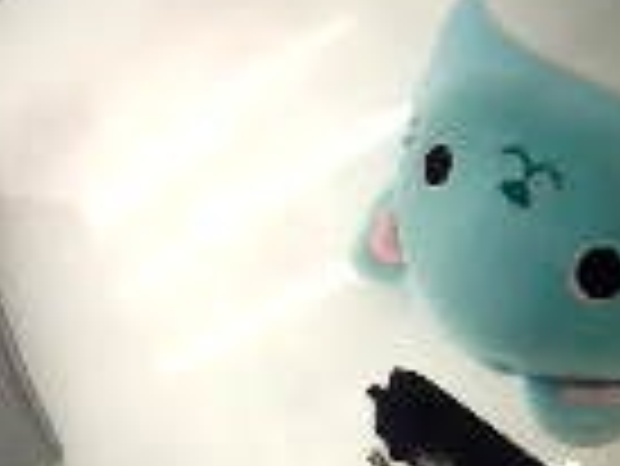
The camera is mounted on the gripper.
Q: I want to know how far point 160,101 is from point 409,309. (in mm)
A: 177 millimetres
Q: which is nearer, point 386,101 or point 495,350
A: Point 495,350
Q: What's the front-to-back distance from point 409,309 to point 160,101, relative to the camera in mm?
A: 61 millimetres
